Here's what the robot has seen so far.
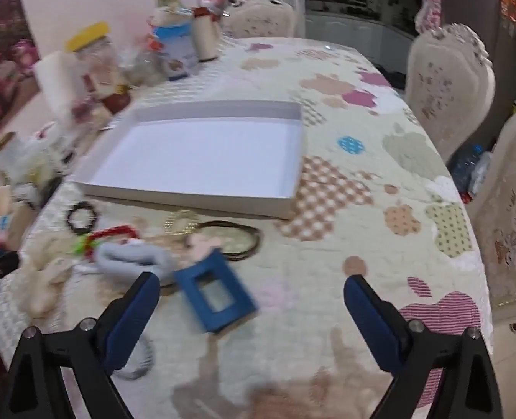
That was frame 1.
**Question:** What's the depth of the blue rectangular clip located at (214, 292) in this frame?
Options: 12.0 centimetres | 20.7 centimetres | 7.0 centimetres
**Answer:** 20.7 centimetres

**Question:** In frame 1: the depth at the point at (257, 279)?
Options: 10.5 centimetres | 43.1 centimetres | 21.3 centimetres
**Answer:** 21.3 centimetres

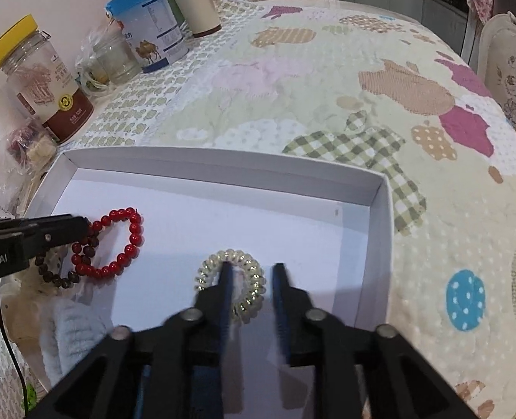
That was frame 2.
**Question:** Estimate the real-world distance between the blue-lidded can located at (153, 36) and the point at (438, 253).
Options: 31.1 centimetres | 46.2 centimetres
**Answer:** 46.2 centimetres

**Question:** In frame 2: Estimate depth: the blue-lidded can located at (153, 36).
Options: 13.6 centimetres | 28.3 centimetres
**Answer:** 28.3 centimetres

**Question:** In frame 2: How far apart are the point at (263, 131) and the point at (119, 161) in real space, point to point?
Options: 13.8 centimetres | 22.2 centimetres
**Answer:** 13.8 centimetres

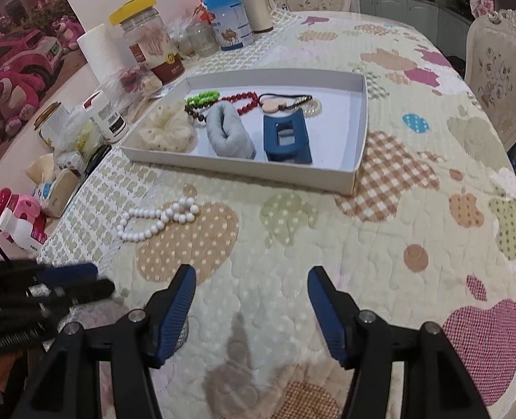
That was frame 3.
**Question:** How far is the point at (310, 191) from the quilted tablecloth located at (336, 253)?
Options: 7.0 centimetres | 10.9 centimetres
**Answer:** 7.0 centimetres

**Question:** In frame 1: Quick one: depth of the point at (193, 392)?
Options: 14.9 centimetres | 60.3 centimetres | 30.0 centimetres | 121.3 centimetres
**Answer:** 14.9 centimetres

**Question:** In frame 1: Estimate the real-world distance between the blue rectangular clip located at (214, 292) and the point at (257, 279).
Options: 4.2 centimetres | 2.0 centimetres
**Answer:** 4.2 centimetres

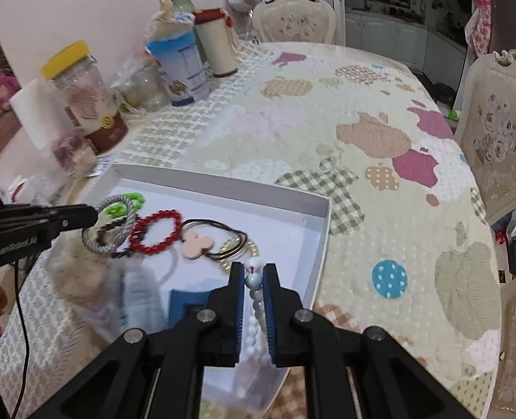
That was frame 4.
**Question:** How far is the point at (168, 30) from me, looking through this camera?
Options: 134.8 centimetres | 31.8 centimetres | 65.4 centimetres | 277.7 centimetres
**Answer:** 31.8 centimetres

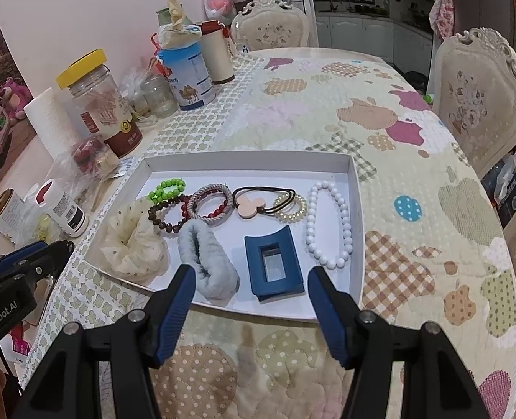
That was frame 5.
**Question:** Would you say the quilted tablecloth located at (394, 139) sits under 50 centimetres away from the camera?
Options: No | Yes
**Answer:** Yes

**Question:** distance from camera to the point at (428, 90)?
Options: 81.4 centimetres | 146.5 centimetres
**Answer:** 146.5 centimetres

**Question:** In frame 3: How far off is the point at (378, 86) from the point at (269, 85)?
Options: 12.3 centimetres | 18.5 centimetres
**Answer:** 18.5 centimetres

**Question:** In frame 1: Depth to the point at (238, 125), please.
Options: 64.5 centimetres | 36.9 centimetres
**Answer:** 36.9 centimetres

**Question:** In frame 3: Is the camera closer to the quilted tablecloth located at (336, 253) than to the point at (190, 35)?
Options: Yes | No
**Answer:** Yes

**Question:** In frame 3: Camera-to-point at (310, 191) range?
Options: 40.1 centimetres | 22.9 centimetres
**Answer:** 22.9 centimetres

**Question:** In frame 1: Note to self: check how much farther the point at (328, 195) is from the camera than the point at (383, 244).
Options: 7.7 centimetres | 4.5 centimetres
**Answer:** 4.5 centimetres

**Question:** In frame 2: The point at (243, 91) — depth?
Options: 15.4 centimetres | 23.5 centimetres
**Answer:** 23.5 centimetres

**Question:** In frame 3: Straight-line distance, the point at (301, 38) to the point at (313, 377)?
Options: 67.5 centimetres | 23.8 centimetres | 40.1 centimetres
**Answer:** 67.5 centimetres

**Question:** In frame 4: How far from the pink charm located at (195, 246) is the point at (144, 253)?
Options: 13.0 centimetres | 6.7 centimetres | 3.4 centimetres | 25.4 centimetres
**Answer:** 6.7 centimetres

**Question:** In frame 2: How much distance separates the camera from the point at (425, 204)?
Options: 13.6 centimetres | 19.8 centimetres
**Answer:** 13.6 centimetres

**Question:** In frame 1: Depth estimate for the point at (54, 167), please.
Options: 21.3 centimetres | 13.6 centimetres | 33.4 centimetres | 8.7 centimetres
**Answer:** 33.4 centimetres

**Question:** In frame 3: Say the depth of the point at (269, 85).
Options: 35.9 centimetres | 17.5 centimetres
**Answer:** 35.9 centimetres

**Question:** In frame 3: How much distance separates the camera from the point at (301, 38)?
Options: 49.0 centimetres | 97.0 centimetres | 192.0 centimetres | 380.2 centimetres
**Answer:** 49.0 centimetres

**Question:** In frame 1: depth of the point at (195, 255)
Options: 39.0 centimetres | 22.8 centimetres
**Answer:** 22.8 centimetres

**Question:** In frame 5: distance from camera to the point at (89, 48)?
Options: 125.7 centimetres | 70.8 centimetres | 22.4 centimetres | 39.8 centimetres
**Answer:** 39.8 centimetres

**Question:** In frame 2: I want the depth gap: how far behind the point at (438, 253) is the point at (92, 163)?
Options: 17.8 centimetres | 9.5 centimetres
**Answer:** 9.5 centimetres

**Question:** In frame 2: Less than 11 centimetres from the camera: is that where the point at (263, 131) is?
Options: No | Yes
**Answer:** No

